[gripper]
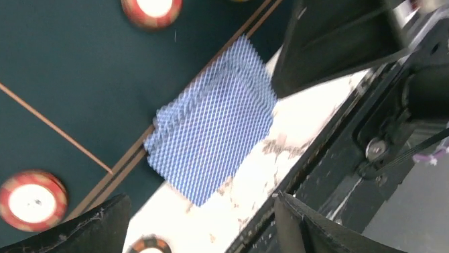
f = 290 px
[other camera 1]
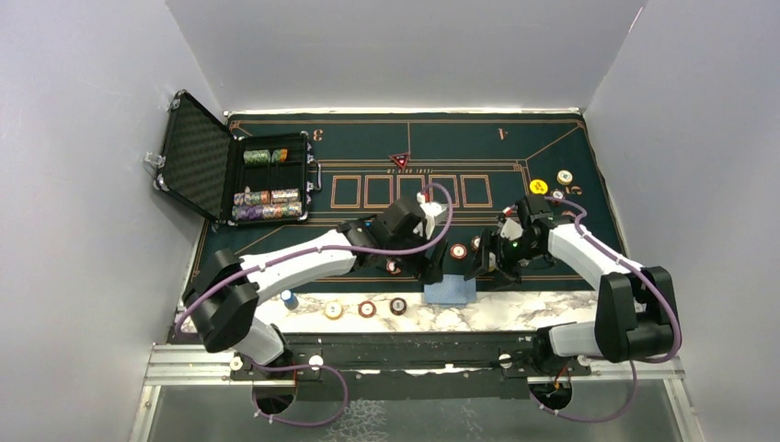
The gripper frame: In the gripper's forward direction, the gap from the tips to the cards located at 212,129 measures 93 mm.
